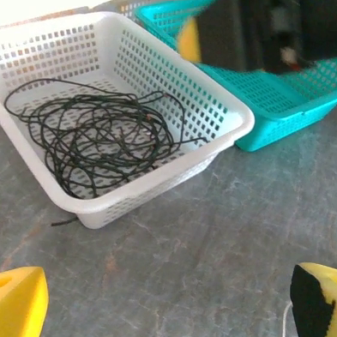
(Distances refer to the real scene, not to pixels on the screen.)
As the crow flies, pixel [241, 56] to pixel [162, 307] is 259 mm.
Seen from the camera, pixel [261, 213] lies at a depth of 450 mm.
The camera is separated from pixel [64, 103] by 533 mm.
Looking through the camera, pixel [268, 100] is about 623 mm away.
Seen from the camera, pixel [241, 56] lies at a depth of 235 mm.
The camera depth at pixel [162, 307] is 354 mm.
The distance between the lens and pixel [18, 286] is 80 mm.
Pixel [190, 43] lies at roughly 254 mm from the camera.
